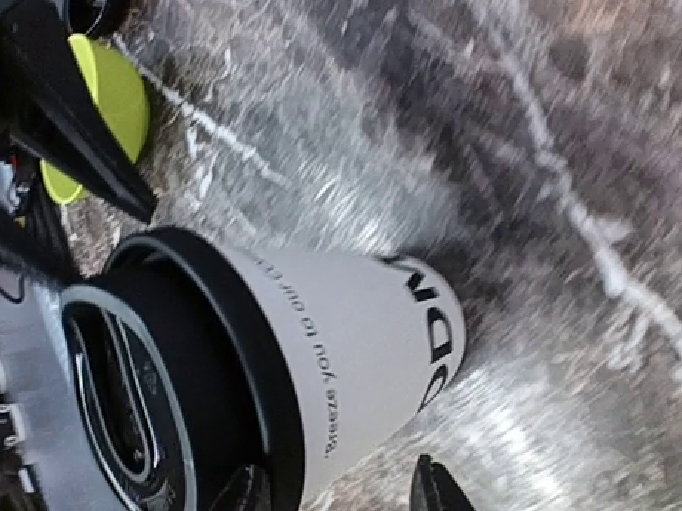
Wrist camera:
Find the depth of the point at [306, 390].
=> 4.3 inches.
Estimate the camera's range to the point at [166, 413].
=> 4.0 inches.
depth of the point at [381, 273]
=> 6.3 inches.
Compute the depth of the point at [40, 131] in camera coordinates.
=> 6.2 inches.
How far does the point at [466, 456] lie from the point of view of this shot?
=> 7.6 inches.
Seen from the camera, which is farther off, the point at [487, 25] or the point at [52, 339]?
=> The point at [52, 339].
